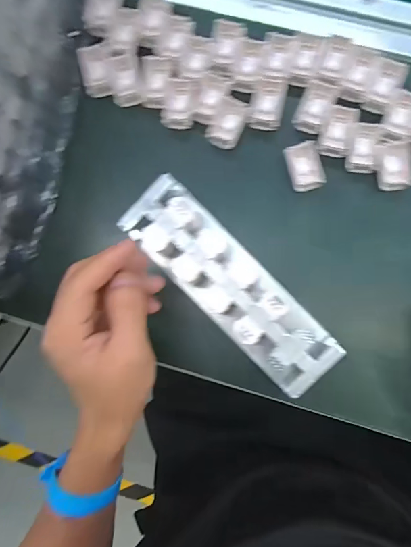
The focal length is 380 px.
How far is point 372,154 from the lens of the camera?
0.317 meters

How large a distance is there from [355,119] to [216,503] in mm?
360

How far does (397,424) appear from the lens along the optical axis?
312 millimetres

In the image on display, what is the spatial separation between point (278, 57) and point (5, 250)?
0.888ft

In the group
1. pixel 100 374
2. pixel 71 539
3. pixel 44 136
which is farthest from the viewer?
pixel 44 136

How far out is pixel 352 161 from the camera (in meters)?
0.321

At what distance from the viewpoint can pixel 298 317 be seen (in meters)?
0.311

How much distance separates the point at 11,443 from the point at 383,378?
1.210 metres

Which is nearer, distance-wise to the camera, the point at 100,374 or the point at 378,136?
the point at 100,374

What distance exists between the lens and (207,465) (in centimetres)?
38.6

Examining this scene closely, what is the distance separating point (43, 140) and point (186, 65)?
0.446 ft

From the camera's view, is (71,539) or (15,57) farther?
(15,57)

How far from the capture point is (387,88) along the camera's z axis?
1.054 ft

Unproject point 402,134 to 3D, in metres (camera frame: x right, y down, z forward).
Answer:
(0.155, -0.105, 0.312)

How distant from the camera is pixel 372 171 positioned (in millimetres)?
319

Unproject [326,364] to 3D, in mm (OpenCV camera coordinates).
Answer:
(90, 69, 273)

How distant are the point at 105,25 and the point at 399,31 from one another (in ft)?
0.779

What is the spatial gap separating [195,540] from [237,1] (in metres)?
0.459

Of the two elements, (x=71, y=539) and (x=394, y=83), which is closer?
(x=71, y=539)

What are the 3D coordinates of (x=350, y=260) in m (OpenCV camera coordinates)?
(0.132, -0.009, 0.348)

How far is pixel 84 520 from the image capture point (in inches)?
11.65

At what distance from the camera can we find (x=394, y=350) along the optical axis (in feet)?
1.070

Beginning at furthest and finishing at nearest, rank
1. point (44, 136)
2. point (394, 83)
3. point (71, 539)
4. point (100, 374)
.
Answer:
point (44, 136) > point (394, 83) > point (71, 539) > point (100, 374)
